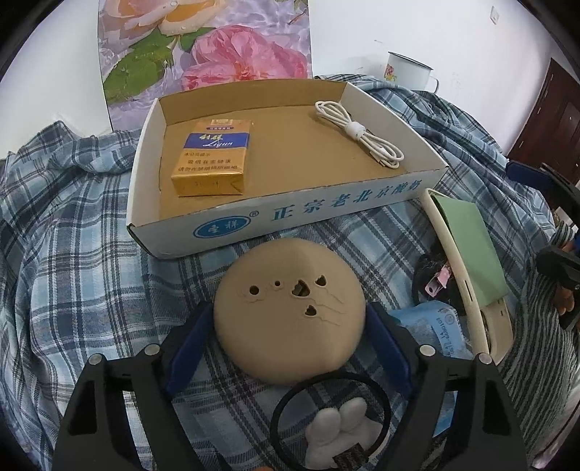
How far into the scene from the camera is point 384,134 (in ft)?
0.709

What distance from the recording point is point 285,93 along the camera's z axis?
227mm

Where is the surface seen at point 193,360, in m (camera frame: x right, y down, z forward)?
(-0.042, 0.050, 0.080)

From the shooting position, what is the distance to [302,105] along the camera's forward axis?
0.807 ft

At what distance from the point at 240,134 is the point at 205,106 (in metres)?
0.089

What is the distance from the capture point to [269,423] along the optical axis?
0.088 meters

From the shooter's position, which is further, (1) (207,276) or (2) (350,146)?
(2) (350,146)

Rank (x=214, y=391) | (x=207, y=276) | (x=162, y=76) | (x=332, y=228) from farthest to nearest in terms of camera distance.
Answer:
(x=162, y=76) → (x=332, y=228) → (x=207, y=276) → (x=214, y=391)

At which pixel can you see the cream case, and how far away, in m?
[453, 261], 0.120 m

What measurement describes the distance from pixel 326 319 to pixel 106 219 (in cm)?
18.8

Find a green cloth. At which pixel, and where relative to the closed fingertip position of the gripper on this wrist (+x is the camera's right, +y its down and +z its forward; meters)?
(471, 246), offset (0.140, -0.033, -0.001)

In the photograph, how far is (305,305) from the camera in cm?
10.8

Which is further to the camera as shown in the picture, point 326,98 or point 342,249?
point 326,98

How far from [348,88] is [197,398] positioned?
13.57 inches

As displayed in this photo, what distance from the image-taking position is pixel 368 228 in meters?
0.156

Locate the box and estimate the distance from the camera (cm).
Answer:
[326, 214], 14.7 cm

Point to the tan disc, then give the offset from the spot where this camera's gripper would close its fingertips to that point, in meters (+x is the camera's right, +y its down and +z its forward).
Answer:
[286,341], offset (-0.001, 0.010, -0.033)

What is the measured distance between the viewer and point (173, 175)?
0.135 m

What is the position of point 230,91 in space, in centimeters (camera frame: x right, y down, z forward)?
(-6.7, -17.2, 20.0)

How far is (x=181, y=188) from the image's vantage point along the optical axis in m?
0.143
